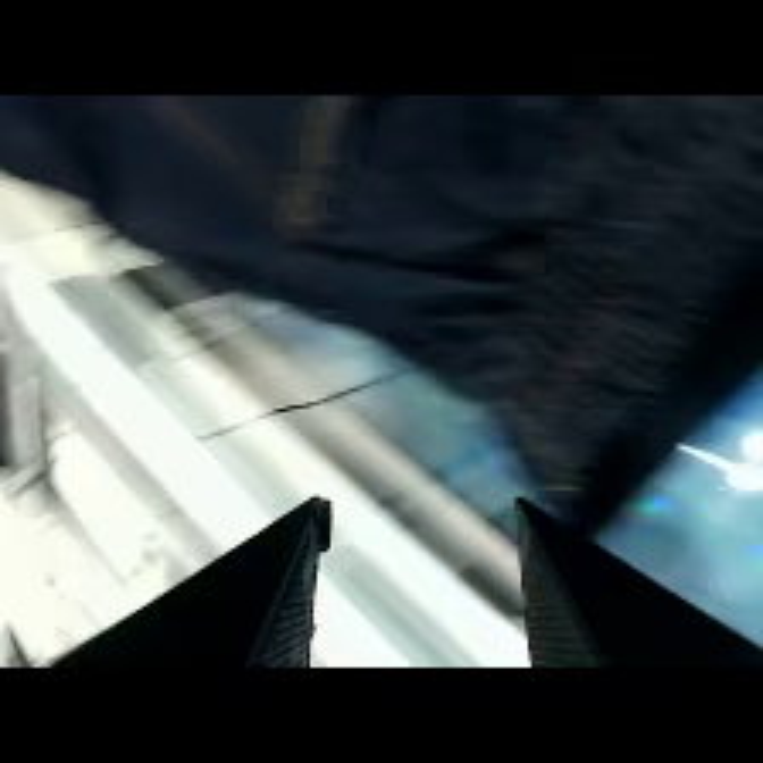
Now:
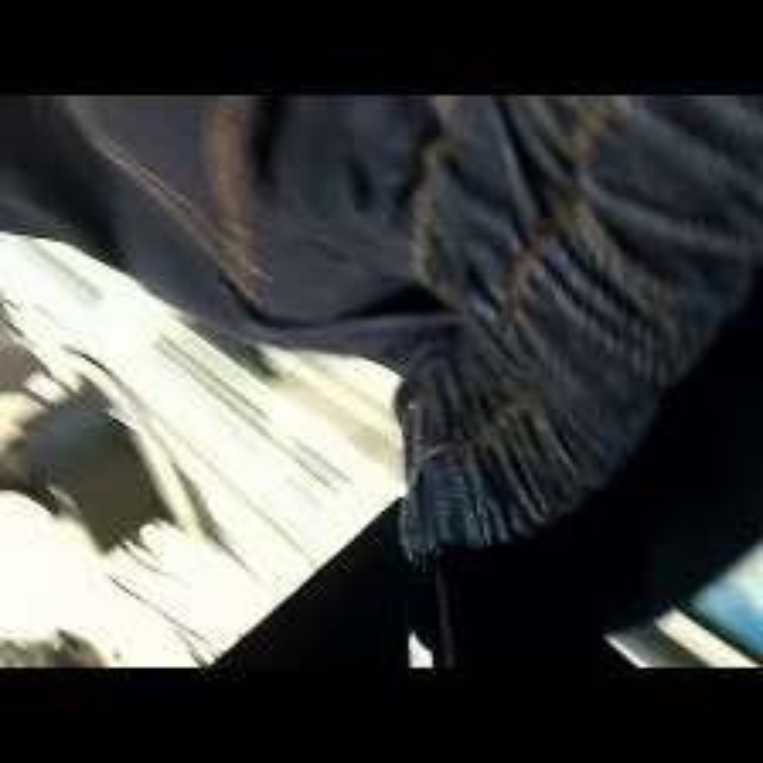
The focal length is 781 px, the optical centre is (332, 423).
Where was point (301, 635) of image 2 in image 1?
on the gripper
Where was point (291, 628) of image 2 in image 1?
on the gripper
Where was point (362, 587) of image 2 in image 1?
on the gripper
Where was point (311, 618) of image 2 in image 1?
on the gripper
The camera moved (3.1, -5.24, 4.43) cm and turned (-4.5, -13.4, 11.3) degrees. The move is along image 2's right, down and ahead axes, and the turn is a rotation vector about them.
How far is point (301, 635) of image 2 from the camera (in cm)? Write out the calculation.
Same point in image 1: it moves with the camera, so can't triangulate
Estimated depth ≈ 10.6 cm
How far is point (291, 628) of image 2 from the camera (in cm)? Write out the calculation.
Same point in image 1: it moves with the camera, so can't triangulate
Estimated depth ≈ 10.8 cm
